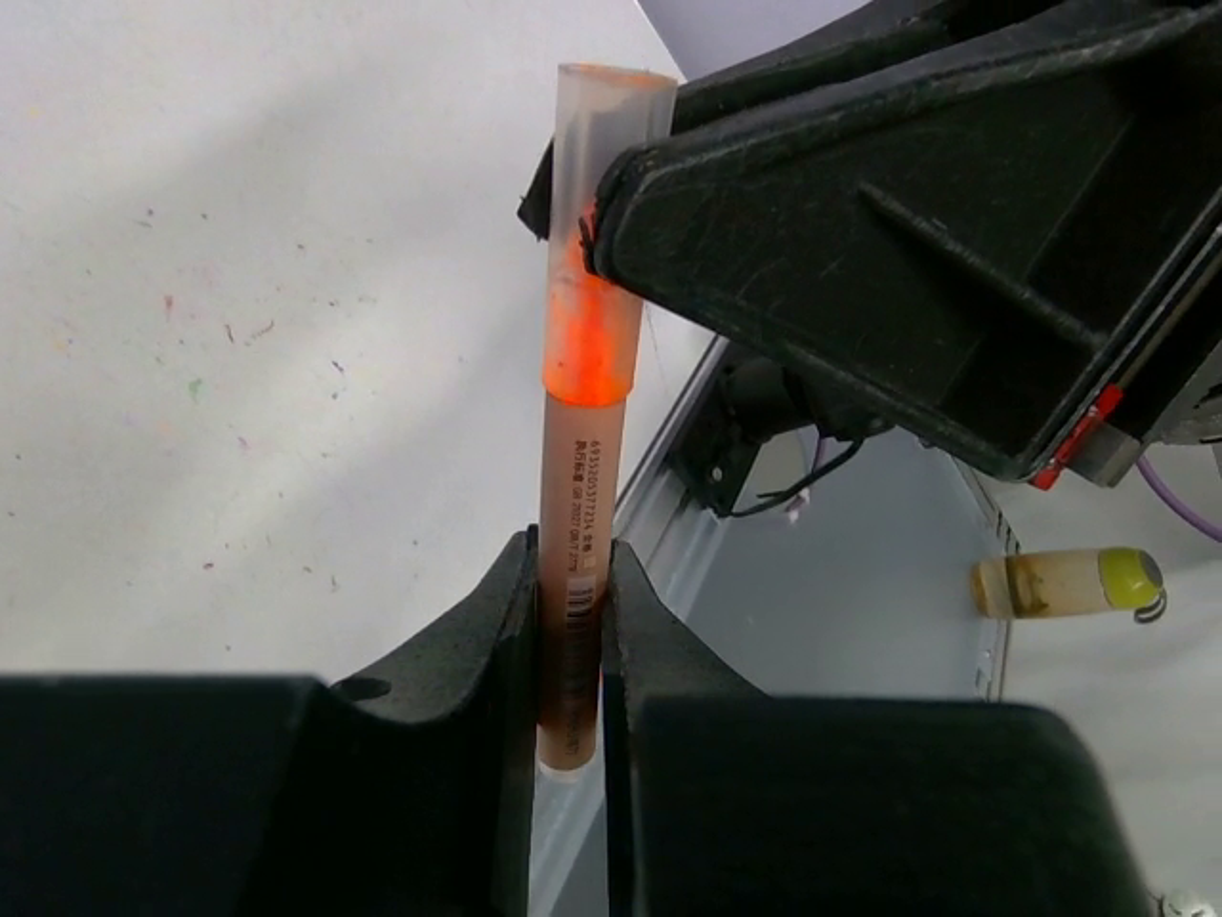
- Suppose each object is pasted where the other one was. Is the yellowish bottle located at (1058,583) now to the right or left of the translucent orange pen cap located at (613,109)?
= left
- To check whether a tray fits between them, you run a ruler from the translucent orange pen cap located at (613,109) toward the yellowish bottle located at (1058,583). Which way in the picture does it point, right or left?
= right
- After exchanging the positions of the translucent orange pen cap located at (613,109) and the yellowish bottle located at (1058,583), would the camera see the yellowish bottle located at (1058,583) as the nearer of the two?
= yes
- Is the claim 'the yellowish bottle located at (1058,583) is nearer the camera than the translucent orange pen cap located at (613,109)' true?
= no
